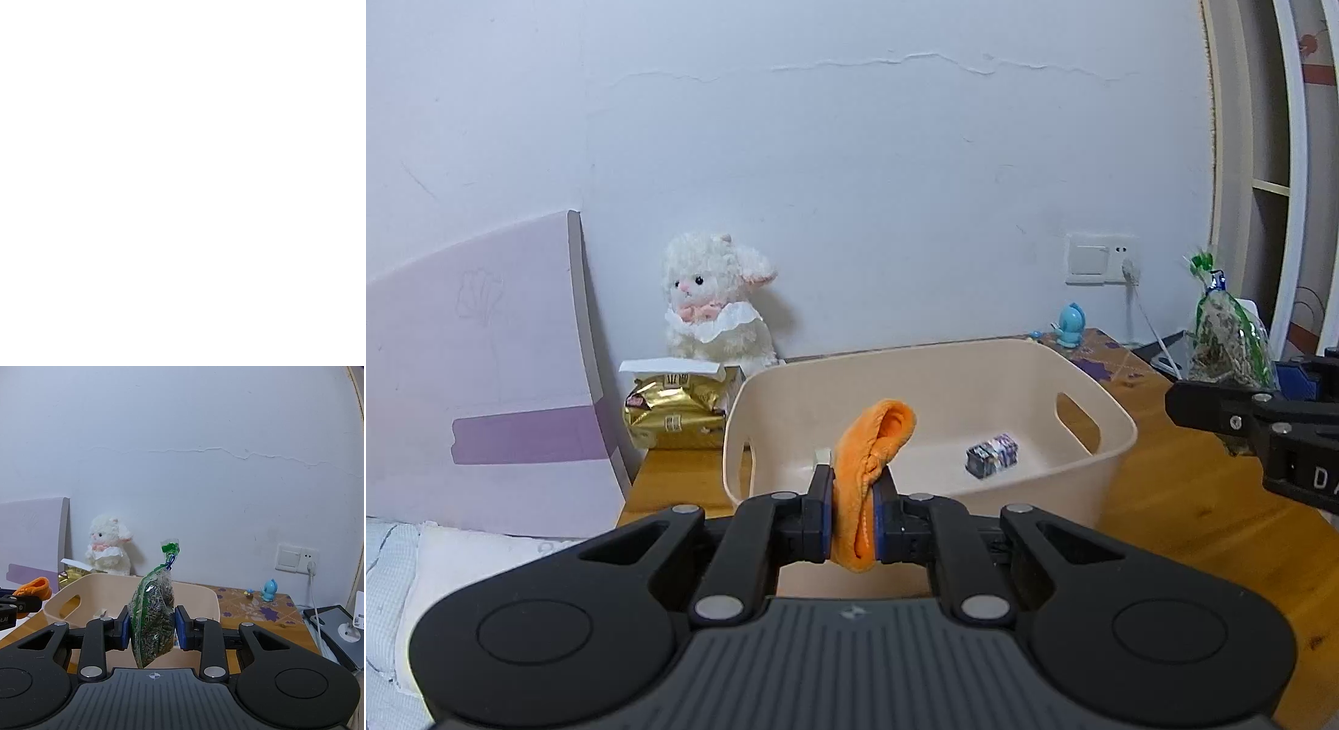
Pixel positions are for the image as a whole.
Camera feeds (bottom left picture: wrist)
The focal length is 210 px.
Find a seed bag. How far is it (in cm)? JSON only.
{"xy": [153, 613], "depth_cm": 11.7}
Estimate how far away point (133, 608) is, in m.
0.118
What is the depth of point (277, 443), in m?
0.501
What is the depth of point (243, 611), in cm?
54.4
